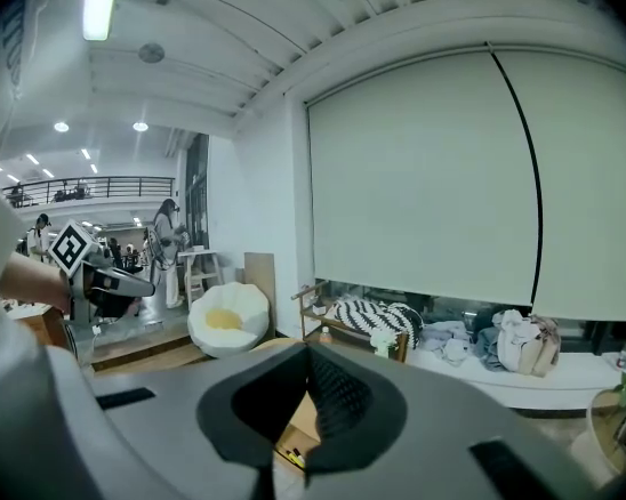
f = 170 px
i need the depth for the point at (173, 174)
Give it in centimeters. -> 456.0cm
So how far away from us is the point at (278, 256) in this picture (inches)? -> 68.2in
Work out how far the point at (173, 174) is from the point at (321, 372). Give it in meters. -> 6.983m
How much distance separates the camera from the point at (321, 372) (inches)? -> 3.3in
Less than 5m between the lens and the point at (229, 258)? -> yes
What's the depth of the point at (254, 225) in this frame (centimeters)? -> 198.1cm
